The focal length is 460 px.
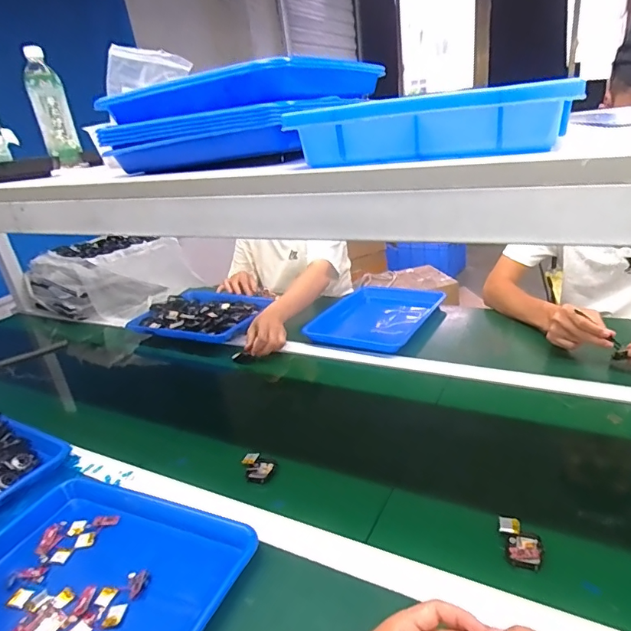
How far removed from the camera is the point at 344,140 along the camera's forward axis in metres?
0.366

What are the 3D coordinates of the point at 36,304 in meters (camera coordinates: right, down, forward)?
(-0.804, -0.030, 1.387)

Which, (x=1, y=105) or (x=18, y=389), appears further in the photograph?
(x=18, y=389)

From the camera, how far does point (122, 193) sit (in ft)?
1.563

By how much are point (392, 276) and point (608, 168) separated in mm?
2307

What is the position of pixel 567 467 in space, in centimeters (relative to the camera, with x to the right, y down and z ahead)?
(63.0, 37.9, 109.5)

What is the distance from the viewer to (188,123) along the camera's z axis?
1.543ft

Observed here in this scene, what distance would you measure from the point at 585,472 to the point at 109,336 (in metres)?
1.305

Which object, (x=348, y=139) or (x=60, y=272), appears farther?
(x=60, y=272)

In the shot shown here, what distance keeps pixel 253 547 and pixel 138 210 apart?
38.3 cm

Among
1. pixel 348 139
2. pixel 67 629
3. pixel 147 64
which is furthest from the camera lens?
pixel 147 64

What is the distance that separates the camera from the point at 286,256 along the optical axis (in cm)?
138.2

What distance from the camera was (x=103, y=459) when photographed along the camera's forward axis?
72.2 cm

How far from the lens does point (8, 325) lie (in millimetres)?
1418

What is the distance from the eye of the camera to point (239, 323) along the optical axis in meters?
1.065

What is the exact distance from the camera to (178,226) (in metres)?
0.456

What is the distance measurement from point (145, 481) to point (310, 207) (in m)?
0.500

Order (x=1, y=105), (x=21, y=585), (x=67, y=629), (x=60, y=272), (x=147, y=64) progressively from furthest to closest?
(x=60, y=272), (x=1, y=105), (x=147, y=64), (x=21, y=585), (x=67, y=629)

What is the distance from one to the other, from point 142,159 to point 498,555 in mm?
581

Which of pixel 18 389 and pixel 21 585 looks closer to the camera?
pixel 21 585

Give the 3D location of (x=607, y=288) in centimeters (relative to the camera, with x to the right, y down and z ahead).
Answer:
(64.1, -5.9, 97.3)

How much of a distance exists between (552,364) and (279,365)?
0.556 meters

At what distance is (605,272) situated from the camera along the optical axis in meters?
0.965
